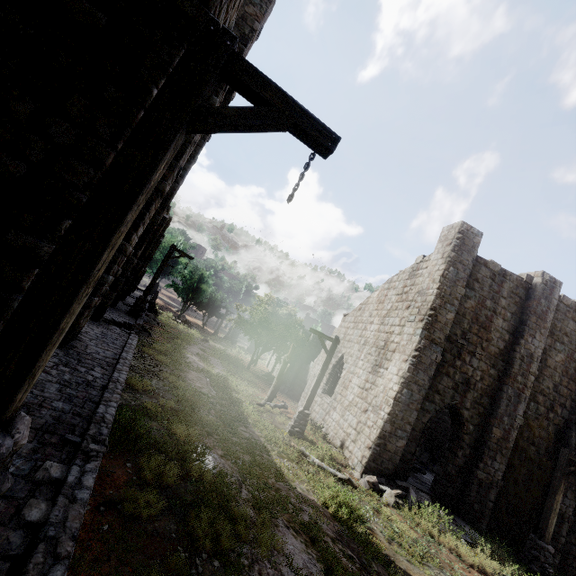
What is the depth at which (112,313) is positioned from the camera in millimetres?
14680

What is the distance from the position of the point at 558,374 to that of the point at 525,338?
9.85ft

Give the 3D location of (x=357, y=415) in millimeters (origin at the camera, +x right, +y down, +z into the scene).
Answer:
(3555, 6491, 14680)

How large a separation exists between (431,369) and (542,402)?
6.56m

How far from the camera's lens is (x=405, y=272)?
56.3 feet

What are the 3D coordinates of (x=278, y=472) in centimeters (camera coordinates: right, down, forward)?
(-27, 521, 815)

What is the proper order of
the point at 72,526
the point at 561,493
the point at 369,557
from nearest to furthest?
the point at 72,526 → the point at 369,557 → the point at 561,493

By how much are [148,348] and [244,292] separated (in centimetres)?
5733

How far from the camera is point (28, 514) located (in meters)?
2.82

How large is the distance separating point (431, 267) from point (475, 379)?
18.4 feet

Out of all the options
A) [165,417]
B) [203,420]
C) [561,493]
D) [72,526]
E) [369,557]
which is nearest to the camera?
[72,526]

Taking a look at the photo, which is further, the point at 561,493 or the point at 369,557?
the point at 561,493

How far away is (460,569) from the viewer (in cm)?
784

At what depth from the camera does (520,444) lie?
44.6ft

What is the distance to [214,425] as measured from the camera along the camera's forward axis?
9.16 metres

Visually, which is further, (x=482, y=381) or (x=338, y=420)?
(x=338, y=420)

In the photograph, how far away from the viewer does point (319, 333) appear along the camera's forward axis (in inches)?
540

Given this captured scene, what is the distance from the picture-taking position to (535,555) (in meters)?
10.8

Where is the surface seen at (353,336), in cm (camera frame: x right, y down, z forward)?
(449, 331, 1980)

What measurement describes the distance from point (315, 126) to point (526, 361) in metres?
16.3

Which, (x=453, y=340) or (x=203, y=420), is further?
(x=453, y=340)

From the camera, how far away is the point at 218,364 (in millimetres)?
22328

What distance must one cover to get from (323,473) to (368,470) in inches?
111
